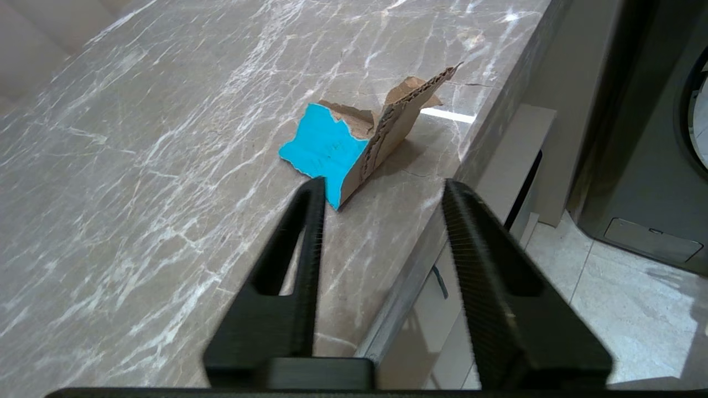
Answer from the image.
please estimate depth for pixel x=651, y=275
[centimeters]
It's about 85.0 centimeters away.
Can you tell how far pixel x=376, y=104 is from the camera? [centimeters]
It's about 24.9 centimeters away.
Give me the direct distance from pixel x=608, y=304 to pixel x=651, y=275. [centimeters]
It's about 12.7 centimeters.
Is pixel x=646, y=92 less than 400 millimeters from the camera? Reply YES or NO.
NO.
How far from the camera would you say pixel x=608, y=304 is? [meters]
Pixel x=608, y=304 sits about 0.849 meters away.
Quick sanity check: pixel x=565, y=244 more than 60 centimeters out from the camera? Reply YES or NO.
YES.
